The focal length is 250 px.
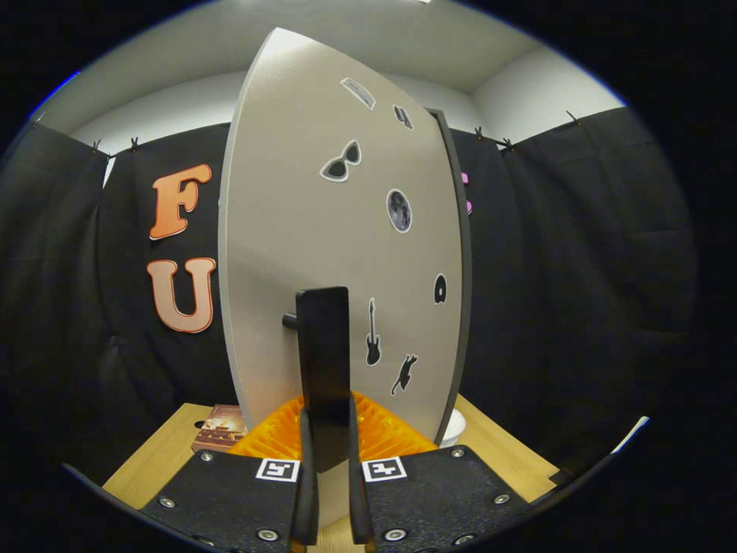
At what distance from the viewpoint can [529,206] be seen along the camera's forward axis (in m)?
0.377

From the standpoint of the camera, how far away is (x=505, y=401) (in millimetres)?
403

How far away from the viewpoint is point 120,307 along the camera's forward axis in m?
0.301

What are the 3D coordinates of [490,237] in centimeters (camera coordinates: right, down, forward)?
(24.2, -8.5, 43.2)

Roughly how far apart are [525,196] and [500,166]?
0.099 m

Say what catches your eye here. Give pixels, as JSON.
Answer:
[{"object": "dark vertical handle", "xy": [322, 361]}]

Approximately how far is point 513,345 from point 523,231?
248 mm

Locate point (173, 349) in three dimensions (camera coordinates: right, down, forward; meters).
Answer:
(-0.373, 0.164, 0.343)

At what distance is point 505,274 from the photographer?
43.1 centimetres

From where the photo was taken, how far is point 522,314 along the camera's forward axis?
0.403 m

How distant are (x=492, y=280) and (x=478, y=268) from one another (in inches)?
1.58

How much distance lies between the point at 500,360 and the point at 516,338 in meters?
0.065

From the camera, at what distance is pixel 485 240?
43.0cm

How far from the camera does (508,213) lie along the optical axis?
1.383 feet

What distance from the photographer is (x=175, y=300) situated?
13.44 inches
